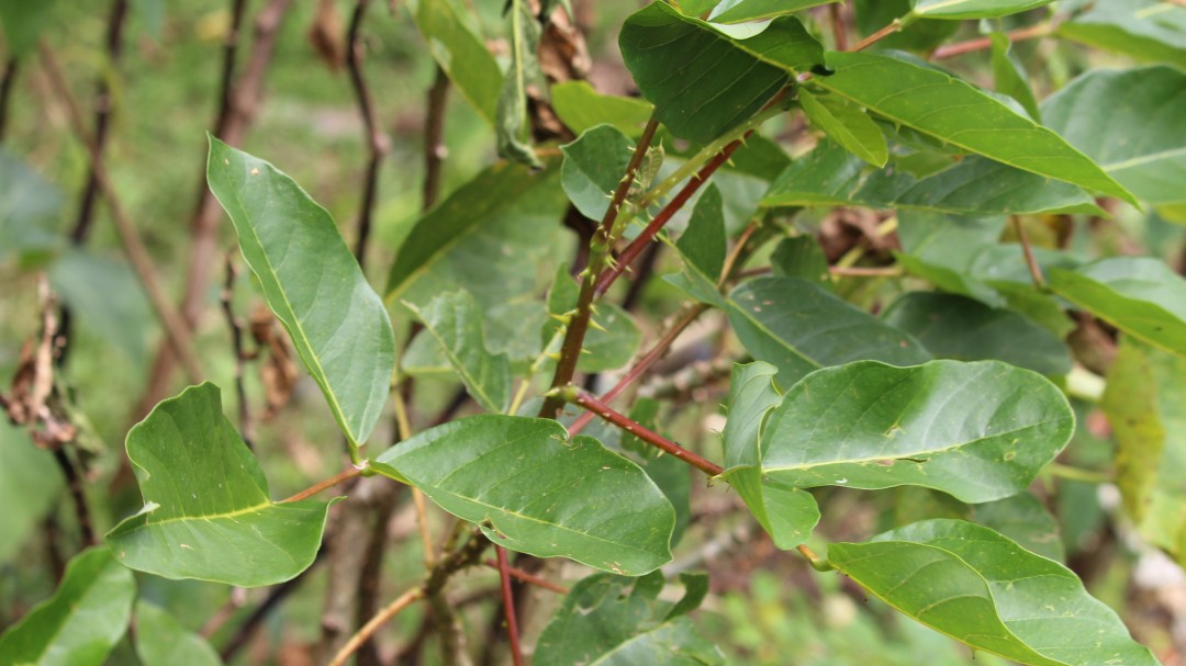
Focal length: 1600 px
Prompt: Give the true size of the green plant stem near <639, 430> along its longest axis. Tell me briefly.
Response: 0.045 meters end to end.

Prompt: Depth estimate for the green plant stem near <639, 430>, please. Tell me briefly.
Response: The depth is 0.399 meters.

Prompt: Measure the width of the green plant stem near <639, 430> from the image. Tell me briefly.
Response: It's about 0.003 meters across.

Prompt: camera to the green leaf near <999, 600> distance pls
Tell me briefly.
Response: The depth is 0.375 meters.

